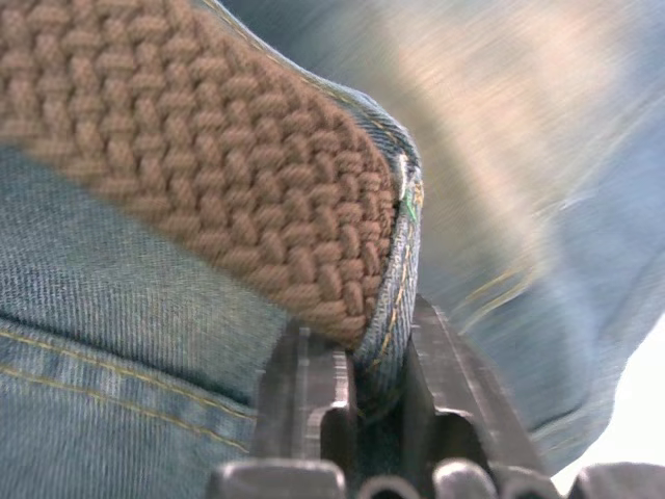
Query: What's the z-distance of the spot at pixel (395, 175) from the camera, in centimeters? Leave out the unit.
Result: 8.2
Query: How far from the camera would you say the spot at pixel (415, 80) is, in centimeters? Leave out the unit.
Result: 14.7
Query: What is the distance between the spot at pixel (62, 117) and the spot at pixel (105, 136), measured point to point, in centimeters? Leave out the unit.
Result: 0.6
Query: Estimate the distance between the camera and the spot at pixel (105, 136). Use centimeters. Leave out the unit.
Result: 6.1
